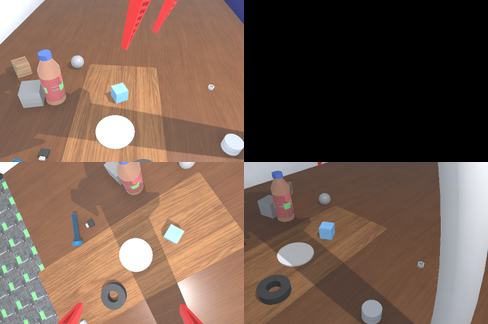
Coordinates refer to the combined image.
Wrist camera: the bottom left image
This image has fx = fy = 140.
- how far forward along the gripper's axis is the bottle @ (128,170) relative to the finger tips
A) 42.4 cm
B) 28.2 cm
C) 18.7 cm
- C)
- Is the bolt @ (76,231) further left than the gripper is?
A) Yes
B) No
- A)
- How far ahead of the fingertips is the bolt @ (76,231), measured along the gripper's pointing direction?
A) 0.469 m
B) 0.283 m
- B)
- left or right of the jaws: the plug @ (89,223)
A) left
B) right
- A)
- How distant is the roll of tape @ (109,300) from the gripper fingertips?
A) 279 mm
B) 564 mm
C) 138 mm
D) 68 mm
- A)
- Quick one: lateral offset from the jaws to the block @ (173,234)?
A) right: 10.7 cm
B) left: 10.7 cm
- A)
